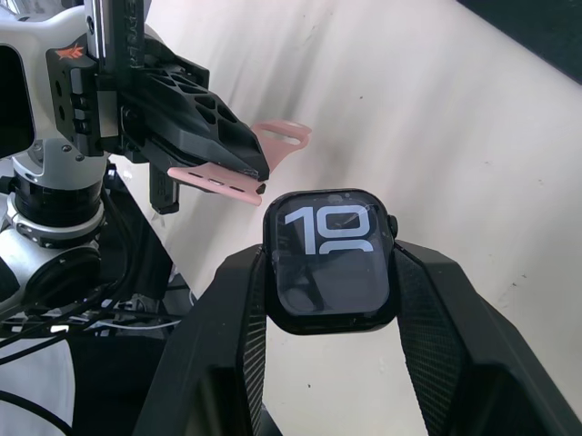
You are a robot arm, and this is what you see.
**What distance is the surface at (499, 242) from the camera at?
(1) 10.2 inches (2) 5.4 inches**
2

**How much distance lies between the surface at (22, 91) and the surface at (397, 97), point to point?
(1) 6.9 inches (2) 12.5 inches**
1

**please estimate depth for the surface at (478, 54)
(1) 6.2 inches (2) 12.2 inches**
1

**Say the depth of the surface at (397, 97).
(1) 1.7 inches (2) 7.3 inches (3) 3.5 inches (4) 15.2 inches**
2

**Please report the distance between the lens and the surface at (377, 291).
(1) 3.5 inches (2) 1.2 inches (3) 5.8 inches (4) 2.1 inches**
1

